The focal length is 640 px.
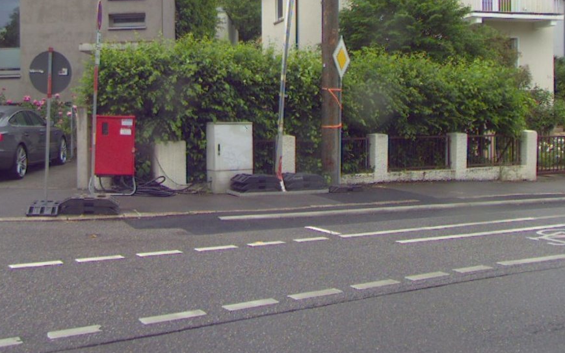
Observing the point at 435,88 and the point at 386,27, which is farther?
the point at 386,27

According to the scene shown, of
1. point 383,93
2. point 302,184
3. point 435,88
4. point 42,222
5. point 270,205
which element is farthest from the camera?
point 435,88

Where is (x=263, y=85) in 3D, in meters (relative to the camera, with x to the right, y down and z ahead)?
(-0.37, -1.68, 12.33)

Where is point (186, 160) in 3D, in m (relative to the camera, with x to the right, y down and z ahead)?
(-1.75, -0.26, 11.62)

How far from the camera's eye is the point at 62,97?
706 inches

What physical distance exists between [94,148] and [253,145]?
330 centimetres

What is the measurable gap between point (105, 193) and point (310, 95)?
5489 mm

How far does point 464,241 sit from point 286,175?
4.25m

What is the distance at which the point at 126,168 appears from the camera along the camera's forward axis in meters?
10.5

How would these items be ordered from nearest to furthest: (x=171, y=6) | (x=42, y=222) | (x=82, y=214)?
1. (x=42, y=222)
2. (x=82, y=214)
3. (x=171, y=6)

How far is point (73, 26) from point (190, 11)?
434cm

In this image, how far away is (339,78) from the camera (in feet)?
43.5

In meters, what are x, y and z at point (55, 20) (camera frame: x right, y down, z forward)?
(-6.57, -4.35, 17.62)

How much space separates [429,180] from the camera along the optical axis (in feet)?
47.9

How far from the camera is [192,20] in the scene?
71.9 feet

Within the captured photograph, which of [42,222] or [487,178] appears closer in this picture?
[42,222]

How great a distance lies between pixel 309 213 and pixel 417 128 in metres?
6.01

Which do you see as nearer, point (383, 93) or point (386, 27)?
point (383, 93)

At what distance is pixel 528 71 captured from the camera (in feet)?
88.2

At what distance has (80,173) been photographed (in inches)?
427

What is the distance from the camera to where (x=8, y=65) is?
1794 cm

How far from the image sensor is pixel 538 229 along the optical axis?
29.7 feet

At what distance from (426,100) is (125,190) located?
7.51 m
